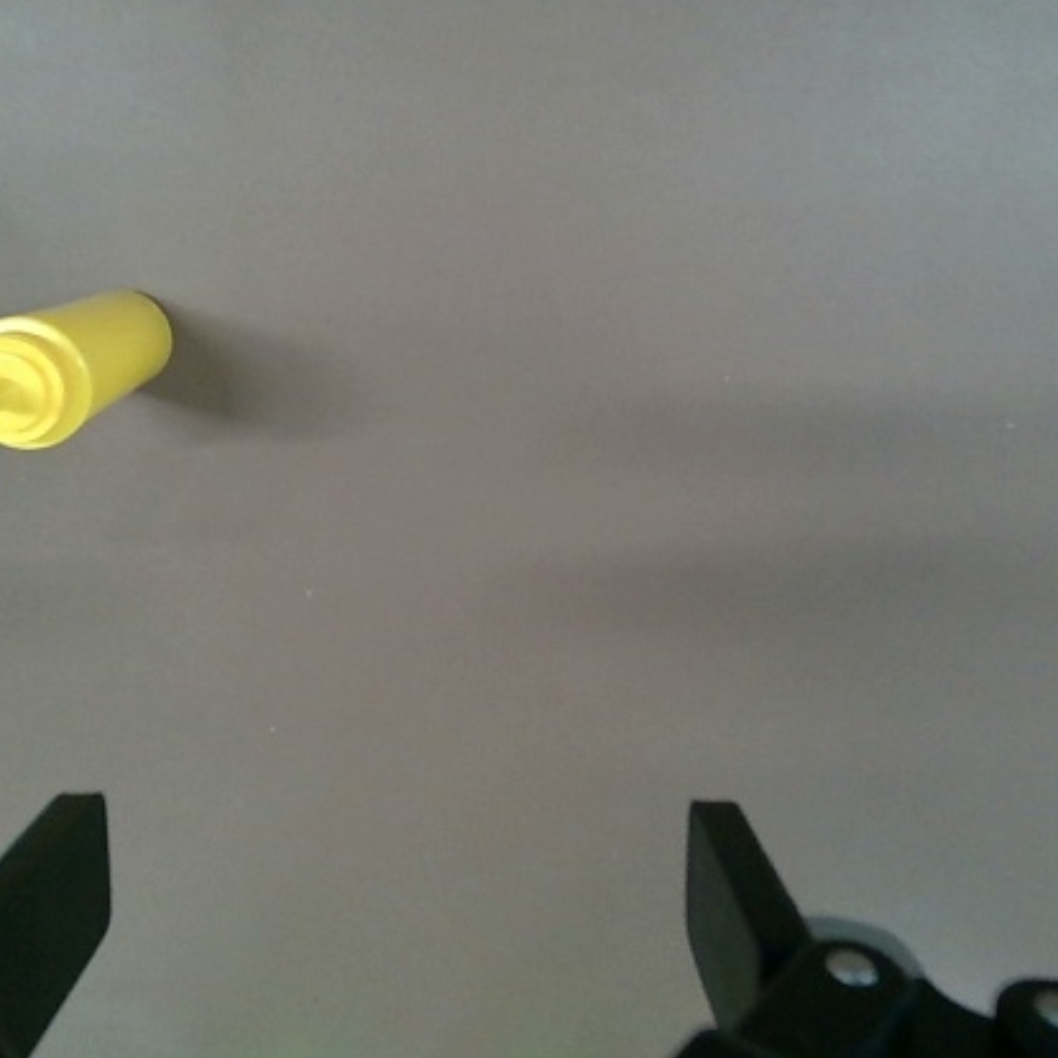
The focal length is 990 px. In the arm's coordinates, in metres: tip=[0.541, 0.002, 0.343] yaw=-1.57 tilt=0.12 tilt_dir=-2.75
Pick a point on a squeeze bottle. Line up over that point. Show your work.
Squeeze bottle: pixel (65, 364)
Where the gripper would land: (411, 425)
Error right in the picture: about -0.122 m
Error up in the picture: about 0.051 m
Picture right, in the arm's axes = (cos(yaw), sin(yaw)) = (cos(-1.57), sin(-1.57)) = (0.001, -1.000)
Picture up, in the arm's axes = (-sin(yaw), cos(yaw)) = (1.000, 0.001)
Move = error right * picture right + error up * picture up = -0.122 * (0.001, -1.000) + 0.051 * (1.000, 0.001) = (0.051, 0.122) m
Goal = tip + move = (0.541, 0.002) + (0.051, 0.122) = (0.592, 0.124) m
Distance to move = sqrt(0.051^2 + 0.122^2) = 0.132 m
Lined up to begin with (within 0.02 m)? 0.132 >= 0.02, so no
